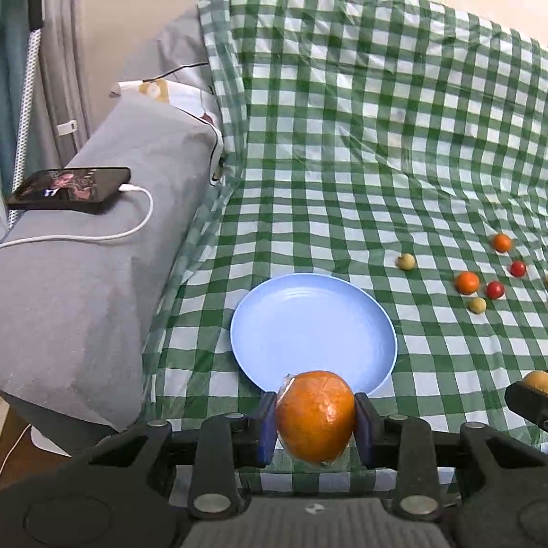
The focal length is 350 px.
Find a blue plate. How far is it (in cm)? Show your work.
Position in the image: (297, 323)
Endpoints: (230, 330), (395, 334)
Size in the image = sqrt((395 - 230)^2 + (334 - 330)^2) = 165 px
Physical size: about 19.5 cm
Distance from the camera = focal length * physical size / size in the image = 350 * 19.5 / 165 = 41.4 cm
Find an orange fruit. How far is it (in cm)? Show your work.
Position in the image: (315, 417)
Endpoints: (315, 370), (315, 463)
Size in the image = 463 - 370 = 93 px
Physical size: about 3.7 cm
Distance from the camera = focal length * physical size / size in the image = 350 * 3.7 / 93 = 13.9 cm
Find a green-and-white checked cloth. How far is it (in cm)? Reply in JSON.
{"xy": [383, 129], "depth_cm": 66.2}
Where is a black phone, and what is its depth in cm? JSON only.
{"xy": [86, 190], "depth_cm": 29.9}
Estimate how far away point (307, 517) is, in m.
0.057
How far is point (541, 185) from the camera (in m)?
0.725
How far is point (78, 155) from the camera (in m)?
0.361
